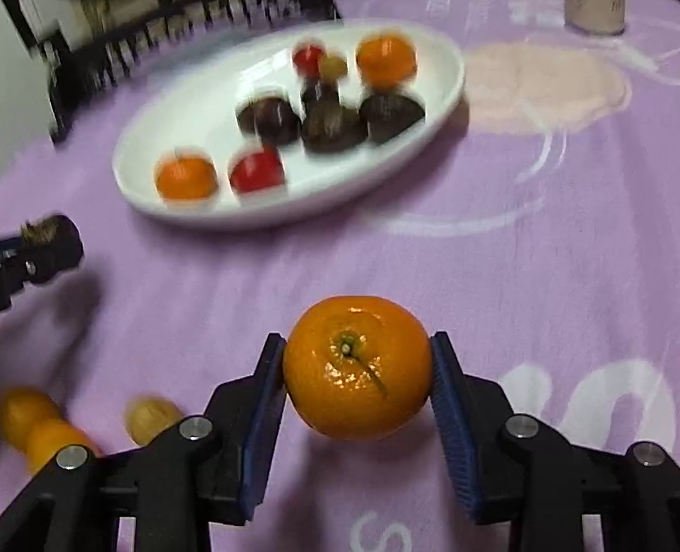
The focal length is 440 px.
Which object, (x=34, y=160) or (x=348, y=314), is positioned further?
(x=34, y=160)

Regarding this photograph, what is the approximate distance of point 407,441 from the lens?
14.8cm

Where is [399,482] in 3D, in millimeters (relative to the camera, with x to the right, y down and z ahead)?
(20, 72, 139)

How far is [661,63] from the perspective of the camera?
0.259 metres

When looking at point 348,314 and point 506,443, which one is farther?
point 348,314

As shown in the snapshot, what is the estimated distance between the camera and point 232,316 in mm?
206

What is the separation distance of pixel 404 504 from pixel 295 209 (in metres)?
0.143

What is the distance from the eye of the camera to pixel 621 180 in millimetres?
195

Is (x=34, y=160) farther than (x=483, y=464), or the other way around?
(x=34, y=160)

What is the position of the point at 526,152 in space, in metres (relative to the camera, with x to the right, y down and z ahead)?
(0.108, -0.071, 0.229)

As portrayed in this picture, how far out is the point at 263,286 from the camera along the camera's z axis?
0.214 meters

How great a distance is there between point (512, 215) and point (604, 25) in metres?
0.281

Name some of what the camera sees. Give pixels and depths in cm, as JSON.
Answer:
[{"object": "glossy round orange mandarin", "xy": [360, 366], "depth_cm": 10.3}]

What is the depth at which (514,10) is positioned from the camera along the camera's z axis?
0.385m

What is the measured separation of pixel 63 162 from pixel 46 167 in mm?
40

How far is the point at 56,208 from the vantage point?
332mm

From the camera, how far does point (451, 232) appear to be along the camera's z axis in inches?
8.13

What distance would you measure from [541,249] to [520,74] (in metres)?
0.182
